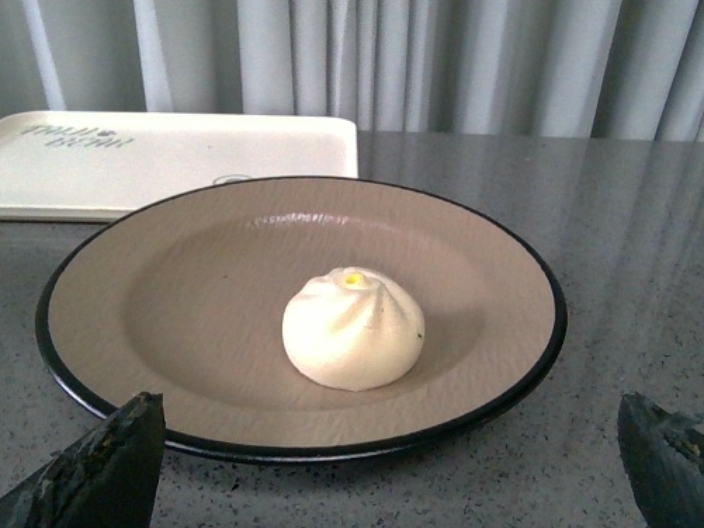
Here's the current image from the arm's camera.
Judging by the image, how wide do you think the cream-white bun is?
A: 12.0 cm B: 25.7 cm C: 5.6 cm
C: 5.6 cm
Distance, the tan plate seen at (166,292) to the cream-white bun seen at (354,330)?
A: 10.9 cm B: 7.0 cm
A: 10.9 cm
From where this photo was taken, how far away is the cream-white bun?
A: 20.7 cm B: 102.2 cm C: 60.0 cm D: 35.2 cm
A: 20.7 cm
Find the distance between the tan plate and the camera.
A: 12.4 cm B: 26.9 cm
B: 26.9 cm
